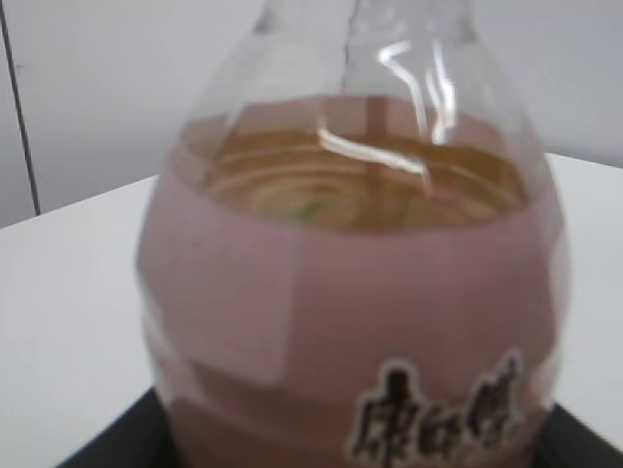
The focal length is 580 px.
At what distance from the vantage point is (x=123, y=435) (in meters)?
0.087

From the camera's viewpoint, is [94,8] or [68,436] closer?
[68,436]

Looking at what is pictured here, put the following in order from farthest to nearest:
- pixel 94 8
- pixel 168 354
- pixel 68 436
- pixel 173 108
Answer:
pixel 173 108
pixel 94 8
pixel 168 354
pixel 68 436

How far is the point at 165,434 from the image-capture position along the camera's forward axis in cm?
8.9

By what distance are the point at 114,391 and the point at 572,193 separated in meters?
0.419

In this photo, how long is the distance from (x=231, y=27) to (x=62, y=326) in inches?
16.00

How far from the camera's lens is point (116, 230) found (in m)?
0.441

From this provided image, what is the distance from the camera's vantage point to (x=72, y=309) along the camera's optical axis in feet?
1.137

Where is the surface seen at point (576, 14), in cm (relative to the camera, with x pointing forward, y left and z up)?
(57.4, -26.4, 21.9)

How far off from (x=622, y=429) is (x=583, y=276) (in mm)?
143

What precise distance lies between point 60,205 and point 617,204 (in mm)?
505

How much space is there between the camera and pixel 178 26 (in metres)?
0.584

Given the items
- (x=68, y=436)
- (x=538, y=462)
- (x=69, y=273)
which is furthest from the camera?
(x=69, y=273)

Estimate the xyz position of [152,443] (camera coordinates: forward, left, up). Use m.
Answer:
(0.085, 0.023, -0.030)

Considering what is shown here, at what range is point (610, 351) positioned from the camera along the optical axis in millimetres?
319

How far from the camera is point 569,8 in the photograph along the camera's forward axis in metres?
0.576

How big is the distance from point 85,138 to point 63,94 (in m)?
0.046

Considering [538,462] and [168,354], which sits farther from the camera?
[168,354]

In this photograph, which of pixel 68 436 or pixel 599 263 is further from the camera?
pixel 599 263

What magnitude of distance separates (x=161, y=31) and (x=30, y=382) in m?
0.391

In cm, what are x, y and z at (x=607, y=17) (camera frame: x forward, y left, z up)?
(55.6, -28.6, 21.0)

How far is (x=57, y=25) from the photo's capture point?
0.505 metres

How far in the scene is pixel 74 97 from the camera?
1.758 feet
